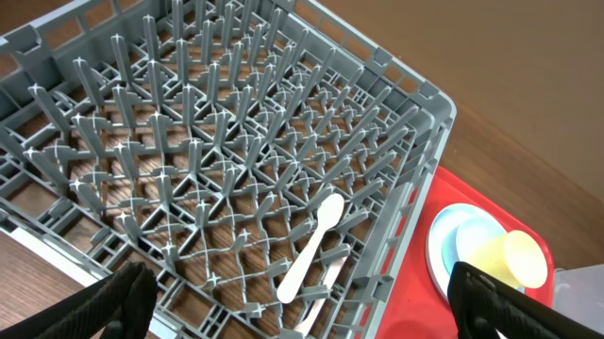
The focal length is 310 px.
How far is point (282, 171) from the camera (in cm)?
45.1
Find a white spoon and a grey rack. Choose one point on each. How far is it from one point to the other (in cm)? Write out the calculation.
White spoon: pixel (330, 211), depth ≈ 40.9 cm
Grey rack: pixel (183, 123), depth ≈ 42.2 cm
Offset across the image ≈ 23.4 cm
Depth offset = 42.2 - 40.9 = 1.3 cm
Straight-line distance = √(offset across the image² + depth offset²) = √(23.4² + 1.3²) = 23.4 cm
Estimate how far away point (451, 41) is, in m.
0.589
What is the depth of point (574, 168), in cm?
65.0
